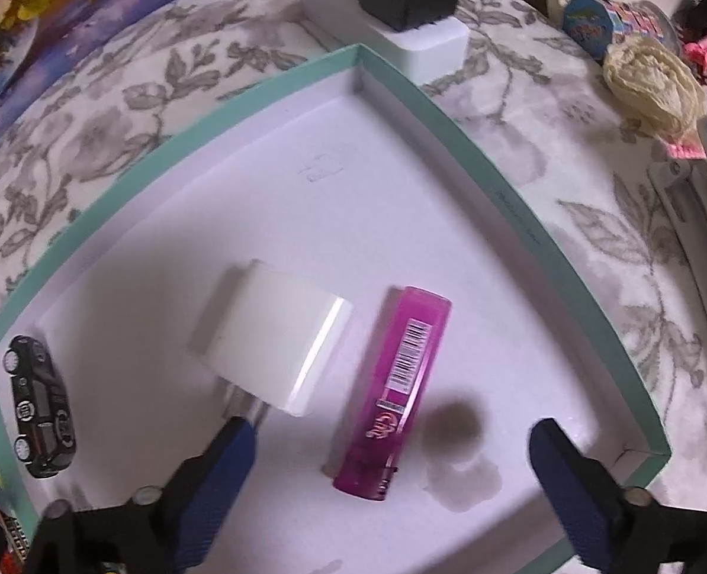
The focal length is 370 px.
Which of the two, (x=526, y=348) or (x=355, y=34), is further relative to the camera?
(x=355, y=34)

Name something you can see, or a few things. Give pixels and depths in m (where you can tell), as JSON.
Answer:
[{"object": "white charger block", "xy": [272, 339], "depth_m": 0.117}, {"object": "flower painting", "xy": [26, 19]}, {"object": "black toy car", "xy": [39, 412]}, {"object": "pink lighter", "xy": [397, 391], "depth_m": 0.124}]

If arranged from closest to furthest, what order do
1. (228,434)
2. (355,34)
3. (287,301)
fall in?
1. (228,434)
2. (287,301)
3. (355,34)

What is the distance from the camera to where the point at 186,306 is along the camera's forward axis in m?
0.152

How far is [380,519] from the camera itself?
0.122 metres

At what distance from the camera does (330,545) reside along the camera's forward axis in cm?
12.0

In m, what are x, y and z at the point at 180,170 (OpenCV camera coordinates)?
(-0.086, -0.059, 0.161)

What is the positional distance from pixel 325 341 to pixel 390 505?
71 mm

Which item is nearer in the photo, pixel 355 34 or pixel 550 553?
pixel 550 553

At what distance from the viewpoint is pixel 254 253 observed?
15.6 centimetres

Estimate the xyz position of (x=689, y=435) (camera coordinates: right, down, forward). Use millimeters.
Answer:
(171, 73, 114)

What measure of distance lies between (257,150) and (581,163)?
0.169 metres

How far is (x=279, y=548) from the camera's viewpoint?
4.76 inches

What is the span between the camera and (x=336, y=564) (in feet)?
0.385

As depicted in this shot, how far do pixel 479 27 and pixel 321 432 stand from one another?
26.5cm

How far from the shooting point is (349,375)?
5.44 inches

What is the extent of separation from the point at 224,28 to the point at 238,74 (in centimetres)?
7.1

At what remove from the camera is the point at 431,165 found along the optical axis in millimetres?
159
